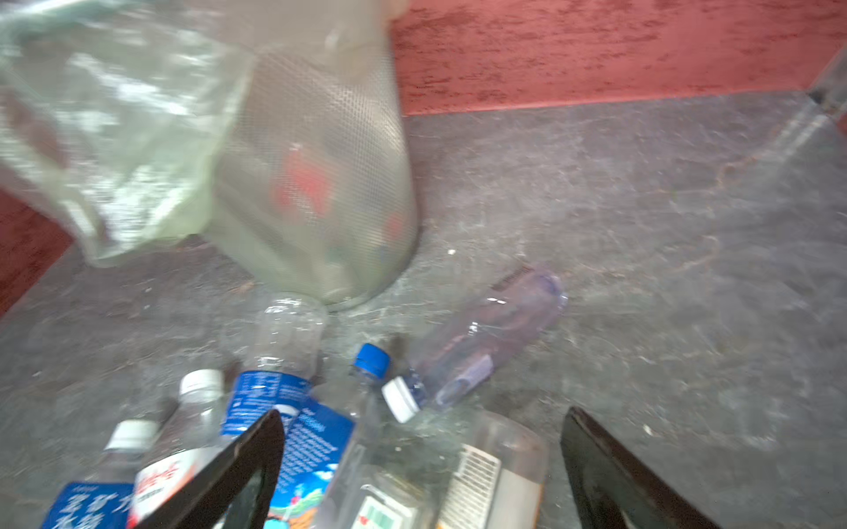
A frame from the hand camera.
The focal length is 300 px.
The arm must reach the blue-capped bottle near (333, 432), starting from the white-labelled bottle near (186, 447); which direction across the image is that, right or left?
right
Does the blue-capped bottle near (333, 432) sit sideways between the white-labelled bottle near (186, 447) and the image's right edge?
yes
